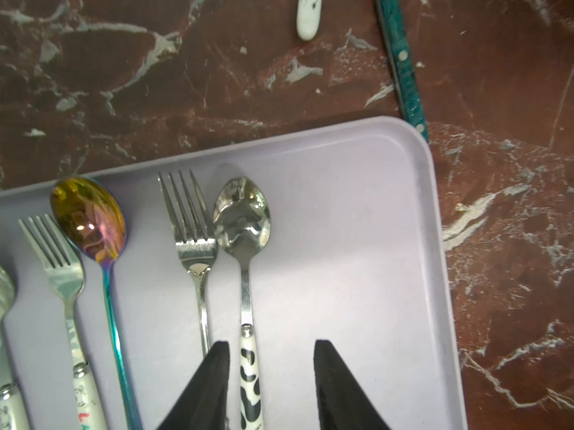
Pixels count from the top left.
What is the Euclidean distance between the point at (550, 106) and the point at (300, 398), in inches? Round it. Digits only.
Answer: 11
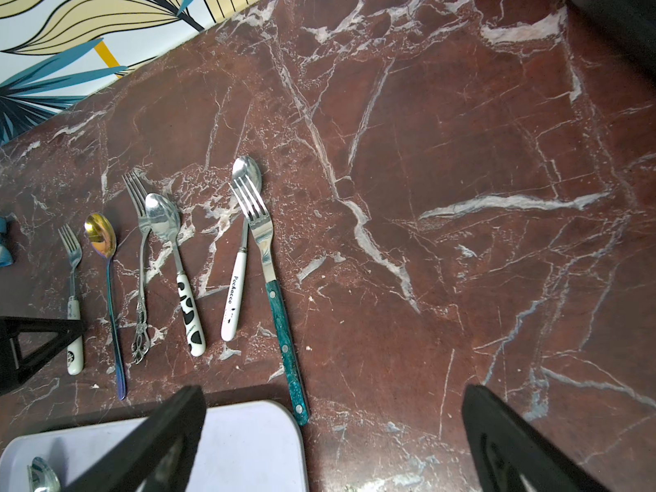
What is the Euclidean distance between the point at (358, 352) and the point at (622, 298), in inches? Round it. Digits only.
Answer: 7
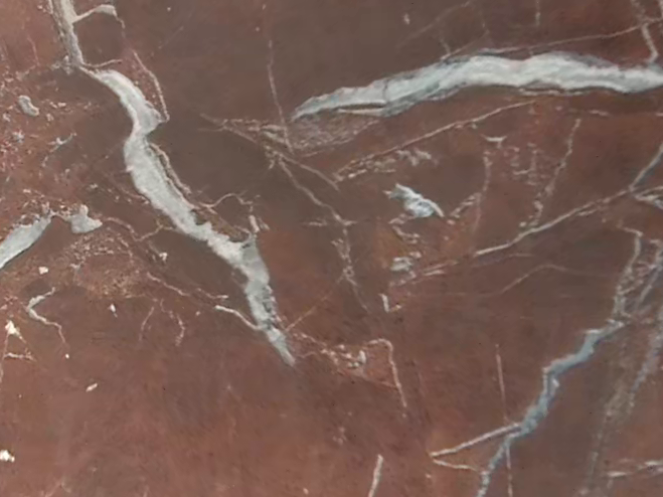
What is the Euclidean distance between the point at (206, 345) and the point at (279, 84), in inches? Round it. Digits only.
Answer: 3
